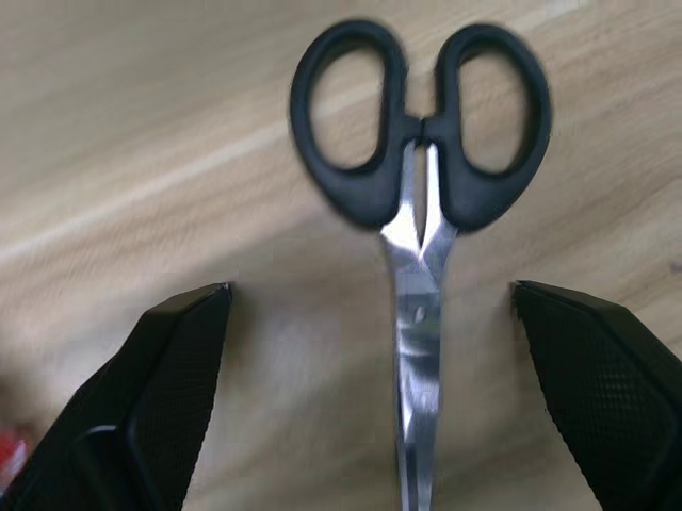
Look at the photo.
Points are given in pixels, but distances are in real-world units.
d(pixel [303, 417], pixel [331, 104]) = 7.8 centimeters
3D dist pixel [21, 218] to pixel [50, 390] = 4.4 centimeters
sensor-to-pixel [50, 390] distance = 10.2 centimeters
pixel [304, 461] z-depth = 10.2 centimeters
pixel [305, 32] range from camera = 10.5 centimeters
depth at pixel [303, 417] = 10.2 centimeters
